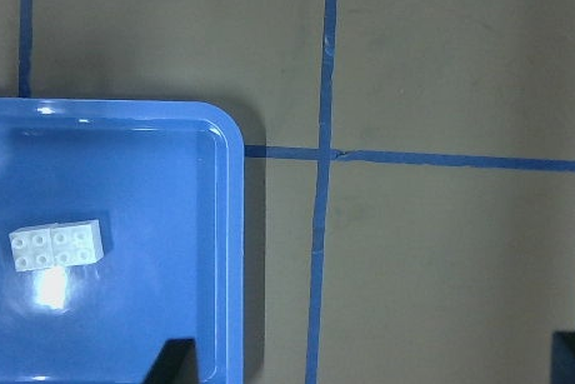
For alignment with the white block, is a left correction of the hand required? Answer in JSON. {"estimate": true}
